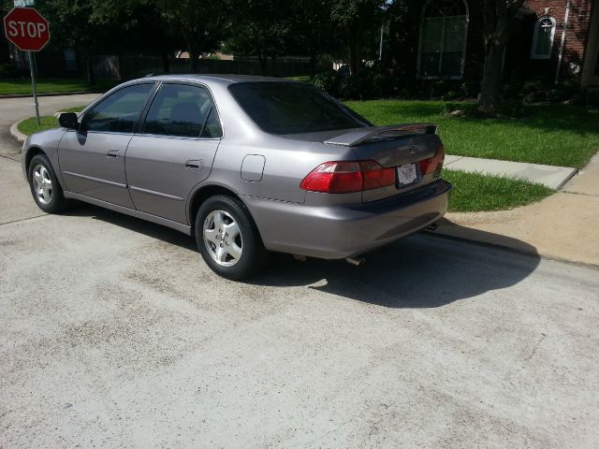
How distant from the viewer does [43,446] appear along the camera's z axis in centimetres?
259

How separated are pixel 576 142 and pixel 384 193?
736 centimetres

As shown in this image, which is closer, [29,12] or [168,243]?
[168,243]

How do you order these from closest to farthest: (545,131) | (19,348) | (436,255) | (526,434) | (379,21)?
(526,434)
(19,348)
(436,255)
(545,131)
(379,21)

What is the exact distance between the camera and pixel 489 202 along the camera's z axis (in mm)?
6309

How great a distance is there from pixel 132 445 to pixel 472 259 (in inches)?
137

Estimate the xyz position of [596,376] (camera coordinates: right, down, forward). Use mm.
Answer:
(1732, 886, 3158)

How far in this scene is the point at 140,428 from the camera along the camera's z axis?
2.71m

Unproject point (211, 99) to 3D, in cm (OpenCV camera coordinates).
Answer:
(-75, -106, 460)

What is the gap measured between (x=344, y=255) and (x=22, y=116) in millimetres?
16528

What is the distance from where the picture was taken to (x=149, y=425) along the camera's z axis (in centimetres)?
274

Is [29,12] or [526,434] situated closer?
[526,434]

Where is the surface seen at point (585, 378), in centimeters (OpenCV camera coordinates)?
(165, 89, 313)

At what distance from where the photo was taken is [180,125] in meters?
4.79

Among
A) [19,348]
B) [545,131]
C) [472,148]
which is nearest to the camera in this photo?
[19,348]

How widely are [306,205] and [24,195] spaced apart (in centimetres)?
519

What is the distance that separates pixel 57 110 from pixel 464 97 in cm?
1405

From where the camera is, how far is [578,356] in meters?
3.37

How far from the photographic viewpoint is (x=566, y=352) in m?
3.42

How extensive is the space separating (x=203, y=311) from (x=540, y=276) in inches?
112

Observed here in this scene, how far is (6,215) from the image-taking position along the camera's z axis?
646 centimetres

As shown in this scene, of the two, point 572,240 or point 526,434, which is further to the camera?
point 572,240

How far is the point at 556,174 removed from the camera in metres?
7.63
